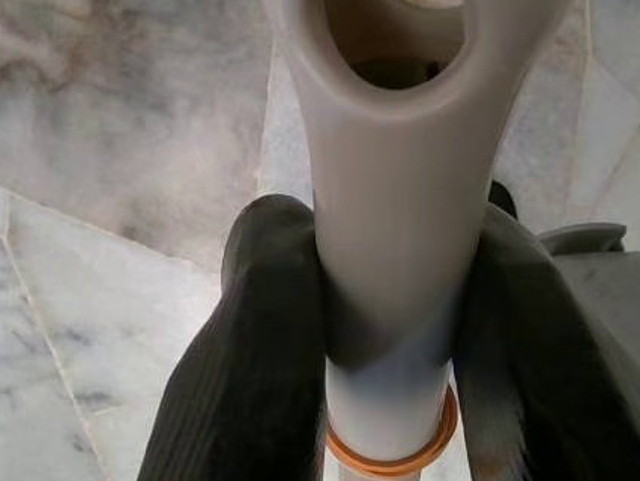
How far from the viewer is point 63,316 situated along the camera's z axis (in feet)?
2.305

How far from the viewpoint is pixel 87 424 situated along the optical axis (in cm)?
72.1

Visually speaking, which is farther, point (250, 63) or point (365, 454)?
point (250, 63)

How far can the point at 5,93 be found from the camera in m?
0.672

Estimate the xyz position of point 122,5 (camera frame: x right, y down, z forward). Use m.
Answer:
(-0.211, -0.251, 0.644)

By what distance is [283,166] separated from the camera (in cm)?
64.6

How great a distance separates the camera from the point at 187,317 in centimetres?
68.4

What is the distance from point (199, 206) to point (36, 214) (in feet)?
0.608

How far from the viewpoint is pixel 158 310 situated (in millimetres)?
687

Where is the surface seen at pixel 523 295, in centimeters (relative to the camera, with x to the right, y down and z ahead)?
(2.3, 0.6, 6.8)

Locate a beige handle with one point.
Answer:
(404, 143)

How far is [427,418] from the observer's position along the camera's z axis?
0.107m

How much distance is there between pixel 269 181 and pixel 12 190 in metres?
0.289

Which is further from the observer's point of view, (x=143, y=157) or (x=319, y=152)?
(x=143, y=157)

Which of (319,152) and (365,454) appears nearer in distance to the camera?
(319,152)

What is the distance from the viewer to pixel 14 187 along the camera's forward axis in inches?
27.02

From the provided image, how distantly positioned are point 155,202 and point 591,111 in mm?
466
